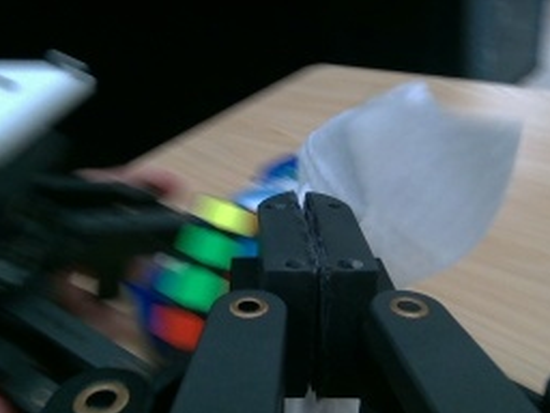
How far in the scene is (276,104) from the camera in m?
0.609

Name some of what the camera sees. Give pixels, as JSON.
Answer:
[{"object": "thin white wipe", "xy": [420, 177]}]

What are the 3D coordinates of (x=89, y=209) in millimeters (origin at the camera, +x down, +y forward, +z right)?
(1, 190, -77)

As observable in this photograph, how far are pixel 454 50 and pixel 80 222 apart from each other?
4.767ft

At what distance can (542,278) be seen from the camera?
0.289 meters

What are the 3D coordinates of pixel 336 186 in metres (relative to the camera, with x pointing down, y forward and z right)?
(-0.007, 0.152, 0.020)

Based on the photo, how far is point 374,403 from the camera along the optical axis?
0.072 m

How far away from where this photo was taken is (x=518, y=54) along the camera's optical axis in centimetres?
176.7

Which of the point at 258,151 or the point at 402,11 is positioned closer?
the point at 258,151

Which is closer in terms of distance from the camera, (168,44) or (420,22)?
(168,44)

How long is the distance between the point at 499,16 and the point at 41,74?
5.937 ft

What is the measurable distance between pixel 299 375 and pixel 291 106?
1.761 feet

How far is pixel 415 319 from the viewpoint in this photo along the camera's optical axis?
0.224 ft

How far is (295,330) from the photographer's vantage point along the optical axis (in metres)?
0.079

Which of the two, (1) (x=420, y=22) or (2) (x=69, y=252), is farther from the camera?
(1) (x=420, y=22)

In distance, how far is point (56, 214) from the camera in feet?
0.561

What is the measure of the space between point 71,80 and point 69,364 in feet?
0.293

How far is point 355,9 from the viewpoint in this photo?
1.447m
